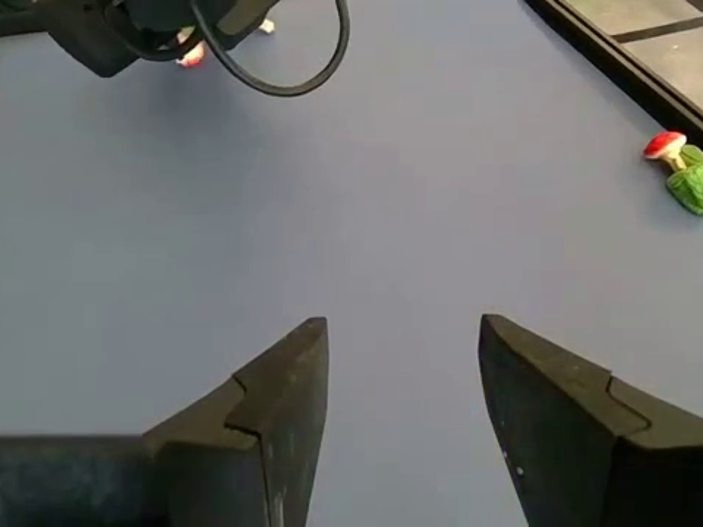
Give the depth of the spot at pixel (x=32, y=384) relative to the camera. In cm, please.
25.4 cm.
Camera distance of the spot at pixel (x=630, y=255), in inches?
12.4 in.
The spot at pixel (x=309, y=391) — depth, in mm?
84 mm.
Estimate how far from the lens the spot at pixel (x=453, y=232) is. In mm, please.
324 mm.
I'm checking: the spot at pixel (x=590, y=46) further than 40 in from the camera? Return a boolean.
False
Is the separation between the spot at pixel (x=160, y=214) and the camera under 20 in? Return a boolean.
True
